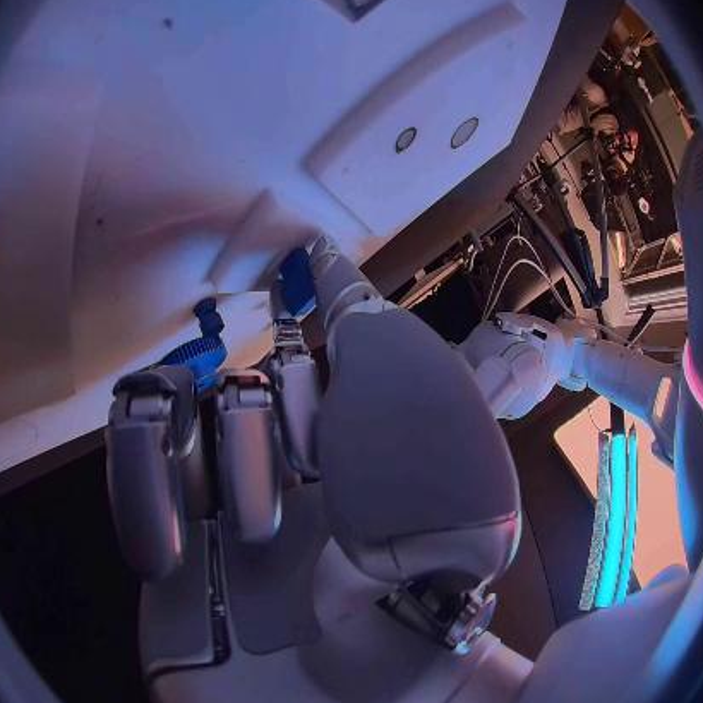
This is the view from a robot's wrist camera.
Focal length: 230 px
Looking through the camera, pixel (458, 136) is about 0.11 meters away.
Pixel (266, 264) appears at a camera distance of 0.12 meters.
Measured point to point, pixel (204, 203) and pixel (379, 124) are 0.07 meters apart.
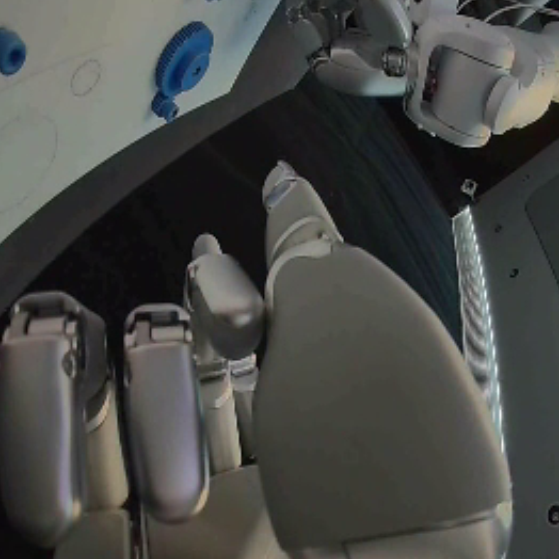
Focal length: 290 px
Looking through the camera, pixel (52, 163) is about 0.17 meters away.
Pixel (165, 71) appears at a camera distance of 0.20 meters.
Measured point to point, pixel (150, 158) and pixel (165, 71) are 0.15 meters apart.
